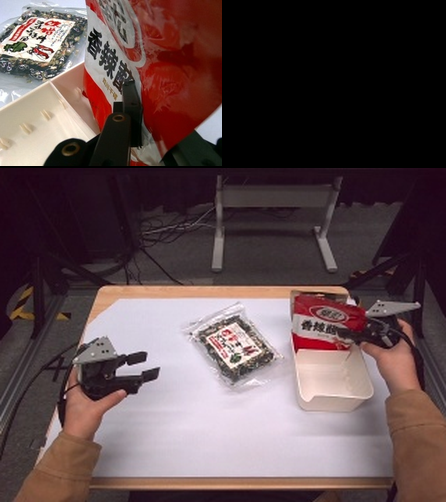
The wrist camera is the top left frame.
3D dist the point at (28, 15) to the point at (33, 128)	263 mm
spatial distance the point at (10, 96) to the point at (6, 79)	28 mm
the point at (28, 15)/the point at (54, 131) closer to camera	the point at (54, 131)
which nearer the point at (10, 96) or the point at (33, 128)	the point at (33, 128)
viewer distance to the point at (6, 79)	230 mm
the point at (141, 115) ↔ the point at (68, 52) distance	219 mm
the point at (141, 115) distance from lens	77 mm
